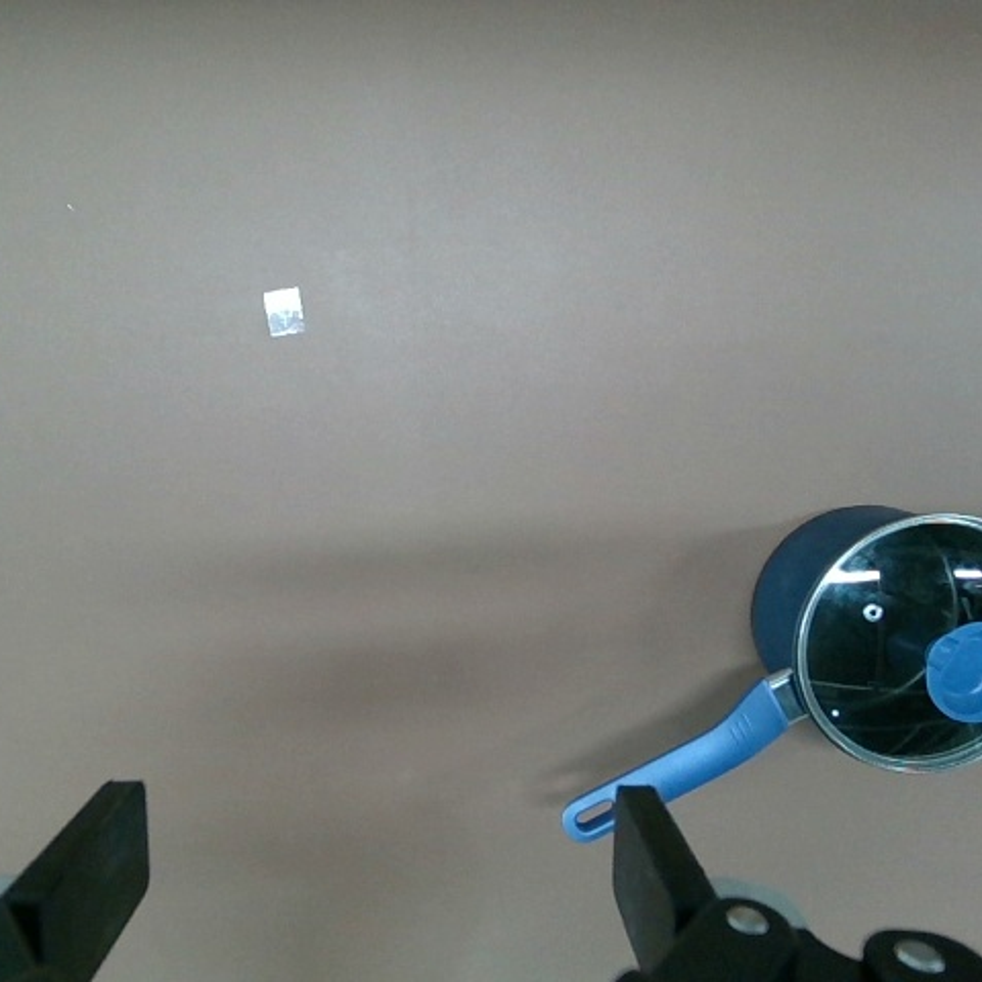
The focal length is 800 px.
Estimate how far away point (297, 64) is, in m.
0.525
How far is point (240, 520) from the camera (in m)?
0.567
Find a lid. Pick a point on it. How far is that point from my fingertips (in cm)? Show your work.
Where the fingertips would meet: at (384, 799), depth: about 16.4 cm
Lid: at (929, 635), depth: about 50.6 cm
Forward = object depth - fingertip depth = 50.6 - 16.4 = 34.2 cm
Right of the fingertips: about 32.9 cm
Down from the fingertips: about 2.5 cm
Total distance = sqrt(forward^2 + right^2 + down^2) = sqrt(34.2^2 + 32.9^2 + 2.5^2) = 47.5 cm
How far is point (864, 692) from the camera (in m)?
0.517
